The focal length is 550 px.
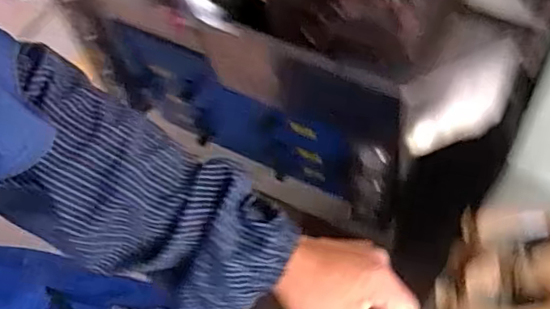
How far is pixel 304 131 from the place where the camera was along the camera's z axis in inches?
45.31

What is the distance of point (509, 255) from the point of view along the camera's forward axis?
2.057ft

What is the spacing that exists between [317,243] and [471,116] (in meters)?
0.321

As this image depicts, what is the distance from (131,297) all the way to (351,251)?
0.934 feet

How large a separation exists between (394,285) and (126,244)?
22.8 cm

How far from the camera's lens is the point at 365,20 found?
600 mm

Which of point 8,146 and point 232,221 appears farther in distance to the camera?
point 232,221

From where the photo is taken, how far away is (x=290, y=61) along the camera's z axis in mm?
689

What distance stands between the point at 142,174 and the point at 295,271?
0.470ft

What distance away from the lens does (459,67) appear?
62.8 cm

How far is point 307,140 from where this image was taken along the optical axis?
3.851 ft

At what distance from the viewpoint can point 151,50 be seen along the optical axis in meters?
1.237

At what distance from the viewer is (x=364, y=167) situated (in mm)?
1085

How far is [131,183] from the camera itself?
449mm

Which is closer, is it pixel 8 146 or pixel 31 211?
pixel 8 146

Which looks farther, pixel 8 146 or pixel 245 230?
pixel 245 230

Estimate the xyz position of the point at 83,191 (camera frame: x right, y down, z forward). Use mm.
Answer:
(-146, 31, 450)

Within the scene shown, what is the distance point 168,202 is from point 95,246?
0.259 ft

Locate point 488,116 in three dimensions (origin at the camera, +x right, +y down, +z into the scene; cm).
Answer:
(27.3, -4.8, 67.9)

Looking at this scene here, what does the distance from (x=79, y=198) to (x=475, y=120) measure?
473 millimetres

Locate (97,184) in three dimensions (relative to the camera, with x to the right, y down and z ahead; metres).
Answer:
(-0.135, 0.026, 0.448)
